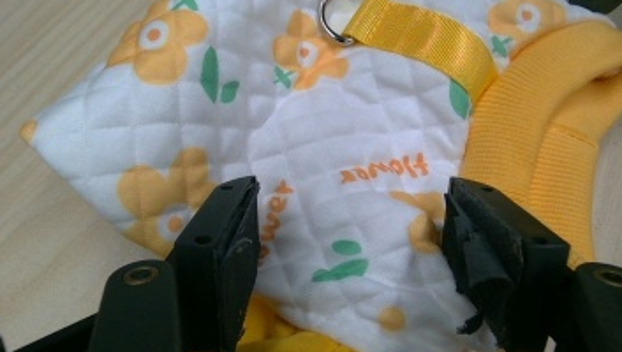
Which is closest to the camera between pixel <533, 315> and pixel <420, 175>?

pixel <533, 315>

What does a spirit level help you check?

It helps you check whether a surface is level or upright.

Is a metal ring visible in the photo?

Yes, near the top

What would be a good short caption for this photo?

Gripper over quilted floral fabric

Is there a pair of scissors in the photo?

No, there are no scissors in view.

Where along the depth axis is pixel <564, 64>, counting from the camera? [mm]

109

